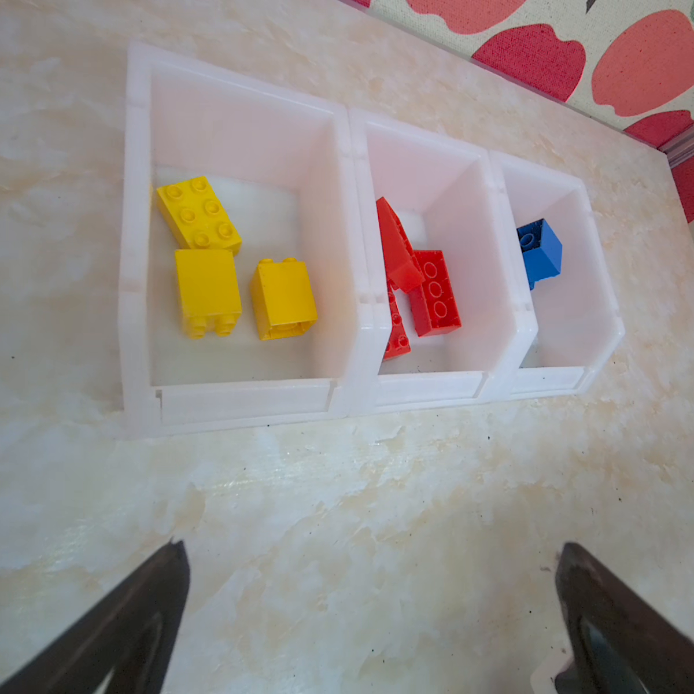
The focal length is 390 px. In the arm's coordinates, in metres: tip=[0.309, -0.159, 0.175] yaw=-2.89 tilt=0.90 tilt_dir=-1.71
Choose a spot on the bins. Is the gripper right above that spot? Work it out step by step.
Bins: at (244, 400)
Spot straight below the gripper: (248, 518)
Offset right in the picture: about -0.015 m
Offset up in the picture: about 0.058 m
Picture right, in the arm's axes = (cos(yaw), sin(yaw)) = (cos(-2.89), sin(-2.89)) = (-0.969, -0.249)
Picture up, in the arm's axes = (-sin(yaw), cos(yaw)) = (0.249, -0.969)
Move = offset right * picture right + offset up * picture up = -0.015 * (-0.969, -0.249) + 0.058 * (0.249, -0.969) = (0.029, -0.052) m
Target = tip + move = (0.309, -0.159) + (0.029, -0.052) = (0.338, -0.211) m
Length of the move = sqrt(0.029^2 + (-0.052)^2) = 0.060 m
Lined up (within 0.02 m)? 0.060 >= 0.02, so no
